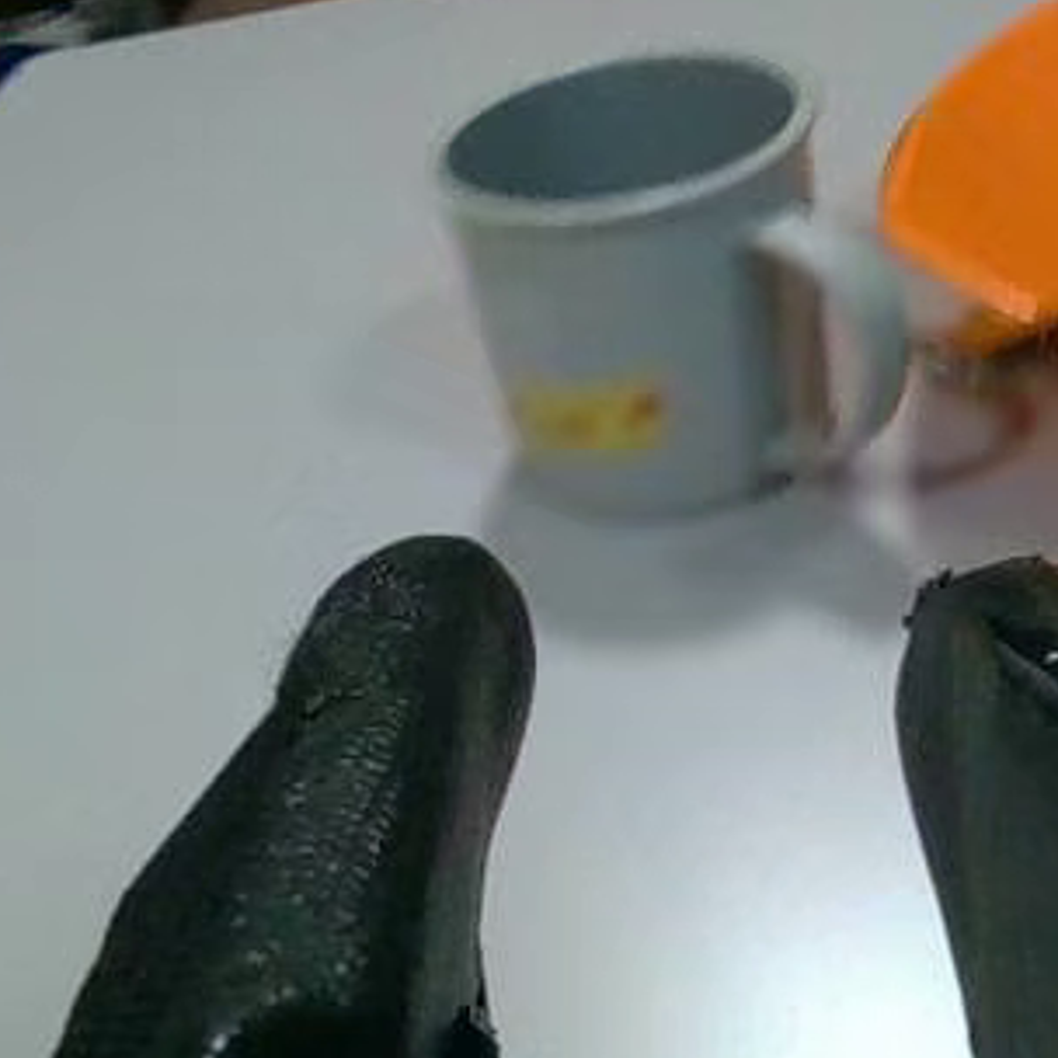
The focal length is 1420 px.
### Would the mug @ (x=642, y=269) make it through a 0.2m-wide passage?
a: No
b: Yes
b

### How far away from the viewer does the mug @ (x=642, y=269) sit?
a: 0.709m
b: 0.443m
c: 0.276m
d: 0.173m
c

